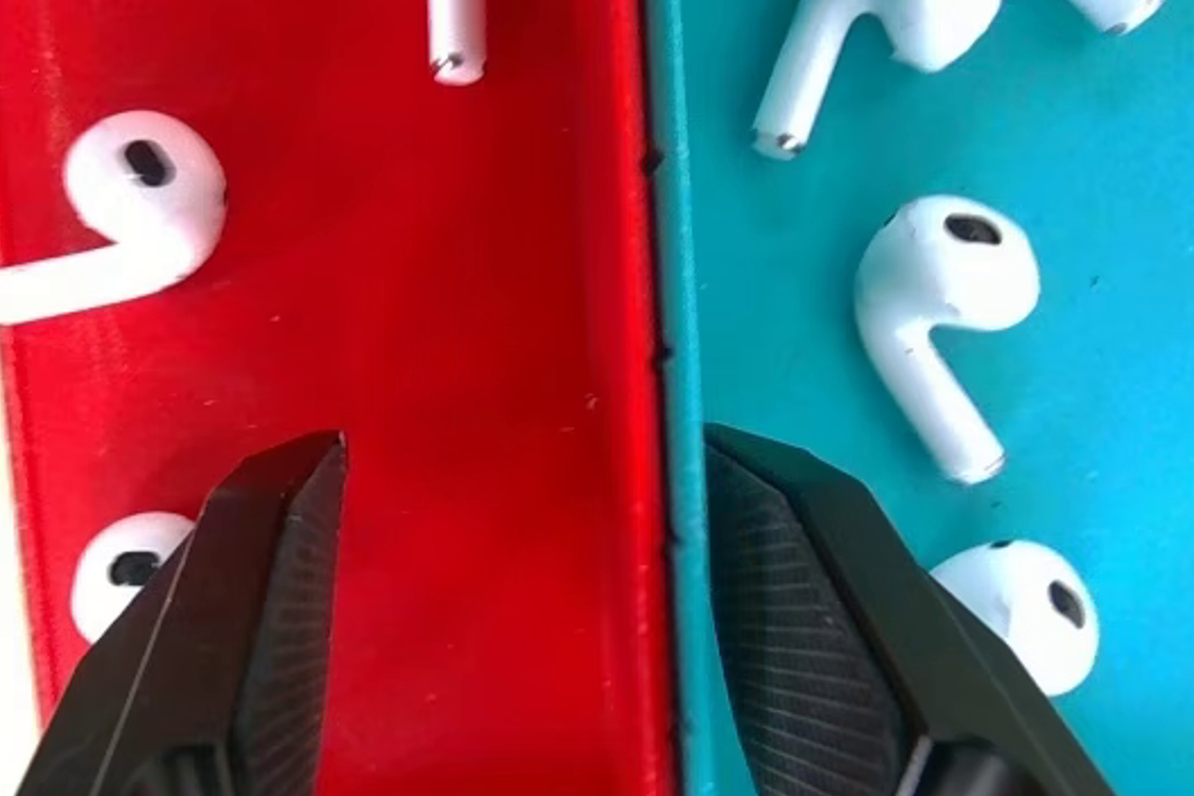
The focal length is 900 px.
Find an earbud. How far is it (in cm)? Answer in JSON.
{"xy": [145, 182], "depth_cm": 10.0}
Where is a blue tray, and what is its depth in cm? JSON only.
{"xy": [1063, 125], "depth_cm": 12.1}
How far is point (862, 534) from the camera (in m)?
0.07
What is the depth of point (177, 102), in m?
0.12
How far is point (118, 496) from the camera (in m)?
0.12
